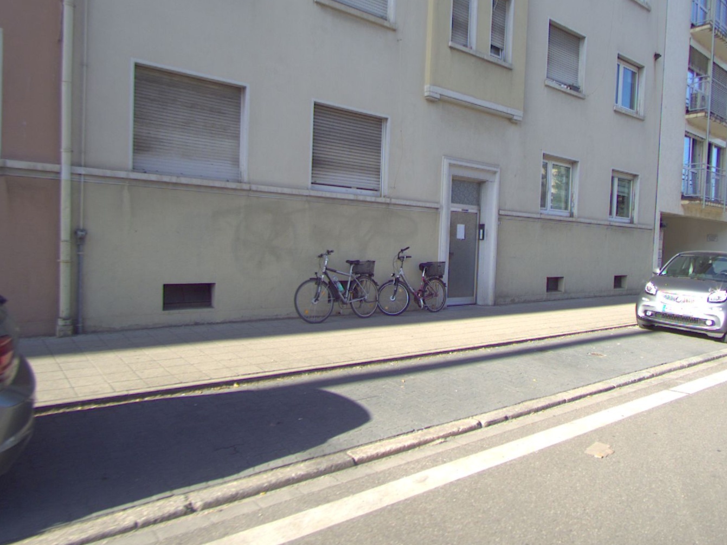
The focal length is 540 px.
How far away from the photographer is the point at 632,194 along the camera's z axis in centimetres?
1601

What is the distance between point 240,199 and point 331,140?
205 cm

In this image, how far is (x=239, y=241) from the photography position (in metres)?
8.31

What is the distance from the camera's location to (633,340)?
28.6 feet

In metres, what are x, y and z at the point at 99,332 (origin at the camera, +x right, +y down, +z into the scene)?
(-3.41, 0.74, 7.05)

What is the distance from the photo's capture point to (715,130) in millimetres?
19099

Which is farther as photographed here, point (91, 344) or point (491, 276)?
point (491, 276)

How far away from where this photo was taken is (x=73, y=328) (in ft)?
22.7

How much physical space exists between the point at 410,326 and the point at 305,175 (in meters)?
2.95

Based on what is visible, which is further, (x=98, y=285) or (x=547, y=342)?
(x=547, y=342)

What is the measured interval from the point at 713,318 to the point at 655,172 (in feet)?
27.7

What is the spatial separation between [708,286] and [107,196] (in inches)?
381

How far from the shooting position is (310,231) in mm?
9063

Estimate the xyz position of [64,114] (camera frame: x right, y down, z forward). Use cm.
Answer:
(-368, -188, 667)

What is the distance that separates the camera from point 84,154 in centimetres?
691

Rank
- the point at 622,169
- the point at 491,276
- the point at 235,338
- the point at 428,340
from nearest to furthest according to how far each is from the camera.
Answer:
the point at 235,338, the point at 428,340, the point at 491,276, the point at 622,169

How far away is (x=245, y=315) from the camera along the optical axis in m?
8.44

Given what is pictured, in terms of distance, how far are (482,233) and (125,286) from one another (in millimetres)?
7430

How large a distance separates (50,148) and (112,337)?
2.38 metres

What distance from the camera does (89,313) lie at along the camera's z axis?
23.3 ft

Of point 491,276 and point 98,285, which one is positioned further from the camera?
point 491,276

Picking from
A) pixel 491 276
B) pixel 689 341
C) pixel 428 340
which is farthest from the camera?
pixel 491 276

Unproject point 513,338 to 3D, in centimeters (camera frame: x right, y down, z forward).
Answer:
(229, 97, 822)
